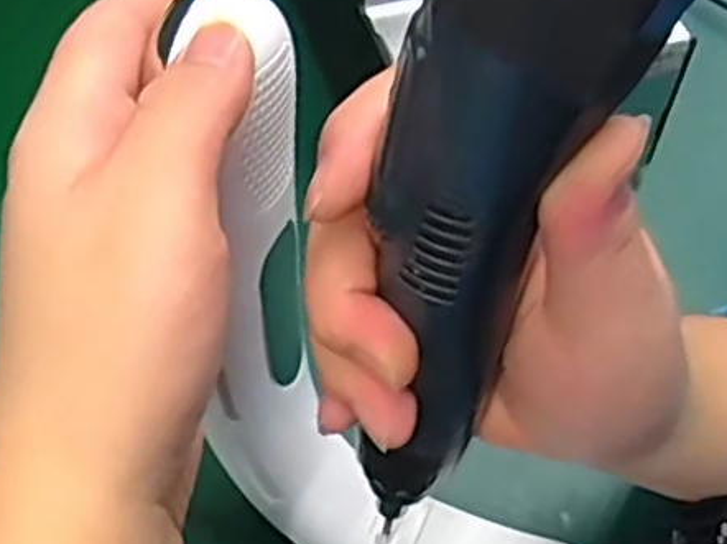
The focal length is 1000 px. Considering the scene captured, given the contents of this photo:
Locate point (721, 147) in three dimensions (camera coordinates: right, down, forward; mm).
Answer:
(173, -60, 489)

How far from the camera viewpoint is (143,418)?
197mm

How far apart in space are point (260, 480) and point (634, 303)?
161 millimetres

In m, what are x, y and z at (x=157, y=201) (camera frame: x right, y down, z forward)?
(-0.041, -0.014, 0.197)

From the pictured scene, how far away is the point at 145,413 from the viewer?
0.645 ft

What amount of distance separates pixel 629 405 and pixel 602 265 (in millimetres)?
47

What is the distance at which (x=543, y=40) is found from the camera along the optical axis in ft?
0.544

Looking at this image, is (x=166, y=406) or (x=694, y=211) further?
(x=694, y=211)

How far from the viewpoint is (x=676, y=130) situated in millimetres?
485

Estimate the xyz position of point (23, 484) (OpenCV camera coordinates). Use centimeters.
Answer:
(-6.8, 4.2, 19.8)

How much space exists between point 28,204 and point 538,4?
0.363 feet

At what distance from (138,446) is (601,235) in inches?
3.91

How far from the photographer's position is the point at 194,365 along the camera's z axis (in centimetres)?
19.8

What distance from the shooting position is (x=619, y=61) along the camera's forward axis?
0.547 feet

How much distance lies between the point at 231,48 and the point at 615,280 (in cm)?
9.9

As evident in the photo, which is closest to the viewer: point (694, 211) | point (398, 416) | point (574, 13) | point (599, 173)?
point (574, 13)

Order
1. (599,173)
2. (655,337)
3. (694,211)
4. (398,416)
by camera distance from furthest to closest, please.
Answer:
(694,211) > (398,416) > (655,337) > (599,173)

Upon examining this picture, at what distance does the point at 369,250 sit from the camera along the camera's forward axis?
0.230 metres

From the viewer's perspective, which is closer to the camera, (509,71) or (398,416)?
(509,71)

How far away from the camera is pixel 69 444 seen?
19.7 cm

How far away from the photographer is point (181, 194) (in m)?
0.200

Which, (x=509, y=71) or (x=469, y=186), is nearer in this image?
(x=509, y=71)
